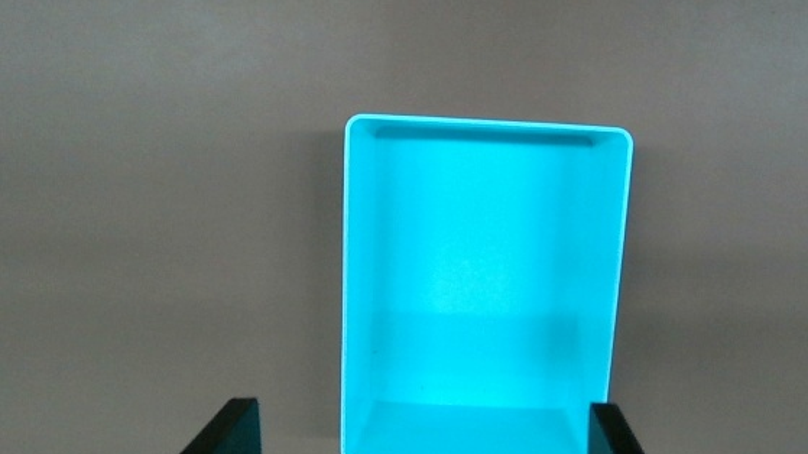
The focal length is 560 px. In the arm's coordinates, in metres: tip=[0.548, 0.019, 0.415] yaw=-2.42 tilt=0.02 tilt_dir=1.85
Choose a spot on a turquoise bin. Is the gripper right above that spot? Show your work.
Turquoise bin: pixel (483, 226)
Where the gripper would land: (454, 219)
Offset right in the image ≈ 0.027 m
Offset up in the image ≈ -0.007 m
Image right, in the arm's axes = (cos(yaw), sin(yaw)) = (cos(-2.42), sin(-2.42)) = (-0.751, -0.661)
Image up, in the arm's axes = (-sin(yaw), cos(yaw)) = (0.661, -0.751)
Move = offset right × image right + offset up × image up = 0.027 × (-0.751, -0.661) + (-0.007) × (0.661, -0.751) = (-0.025, -0.013) m
Goal = tip + move = (0.548, 0.019) + (-0.025, -0.013) = (0.523, 0.006) m
Length of the move = √((-0.025)² + (-0.013)²) = 0.028 m
Lined up (within 0.02 m)? 0.028 ≥ 0.02, so no
